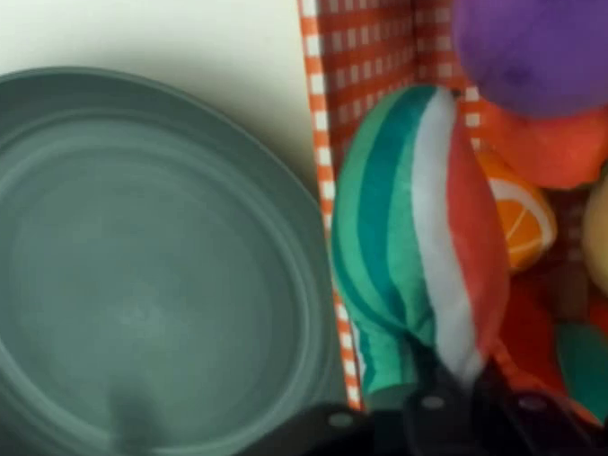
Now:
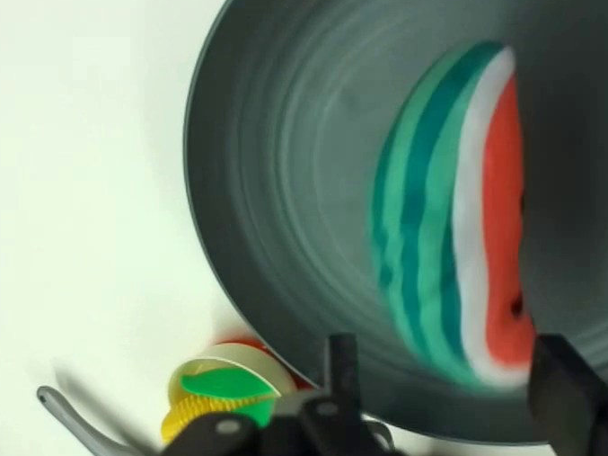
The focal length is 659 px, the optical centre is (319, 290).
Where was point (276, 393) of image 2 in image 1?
out of view
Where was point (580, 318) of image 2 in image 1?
[236, 422]
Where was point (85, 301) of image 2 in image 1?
out of view
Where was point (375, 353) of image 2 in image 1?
[72, 450]
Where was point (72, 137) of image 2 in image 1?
out of view
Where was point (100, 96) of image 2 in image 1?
out of view
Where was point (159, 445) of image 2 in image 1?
out of view
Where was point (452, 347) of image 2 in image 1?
moved
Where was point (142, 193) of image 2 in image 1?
out of view
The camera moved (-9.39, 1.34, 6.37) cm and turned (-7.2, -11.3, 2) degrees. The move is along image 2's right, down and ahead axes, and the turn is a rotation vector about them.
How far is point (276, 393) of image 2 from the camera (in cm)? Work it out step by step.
In image 1: out of view, so can't triangulate
Depth: about 35.3 cm
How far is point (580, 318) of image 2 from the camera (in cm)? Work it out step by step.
In image 1: (236, 422)
Lens distortion: small
With the camera's turn undone = (236, 422) rotated by (7.2, 11.3, -2) degrees = (370, 337)
Shift in x = 370 - 580 = -210 px
Pixels from centre = 370 - 319 = 51 px
Depth = (focal length * move right - pixels from centre * move ahead) / shift = (659 * (-9.39) - 51 * 6.37) / (-210) = (-6188.01 - 324.87) / (-210) = -6512.88 / (-210) = 31.0 cm
